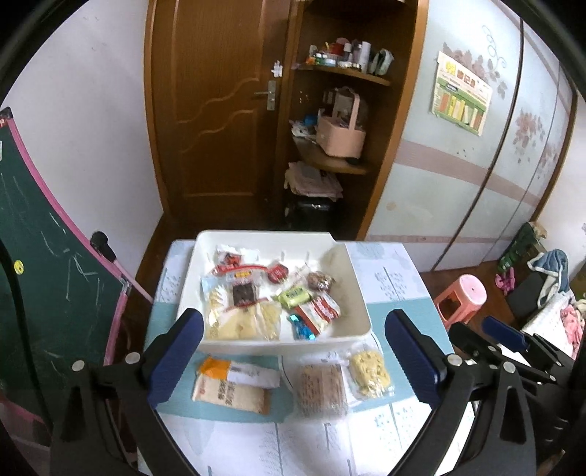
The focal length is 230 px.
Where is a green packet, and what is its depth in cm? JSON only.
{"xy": [295, 296], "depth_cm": 43.7}
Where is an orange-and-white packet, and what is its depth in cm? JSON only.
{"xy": [242, 373], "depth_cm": 30.7}
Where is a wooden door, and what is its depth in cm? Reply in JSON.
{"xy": [216, 109], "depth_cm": 110.8}
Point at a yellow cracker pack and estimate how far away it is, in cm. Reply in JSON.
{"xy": [370, 370], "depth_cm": 33.1}
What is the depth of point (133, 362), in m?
0.060
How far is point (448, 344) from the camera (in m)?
0.394
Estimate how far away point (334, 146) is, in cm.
90.7
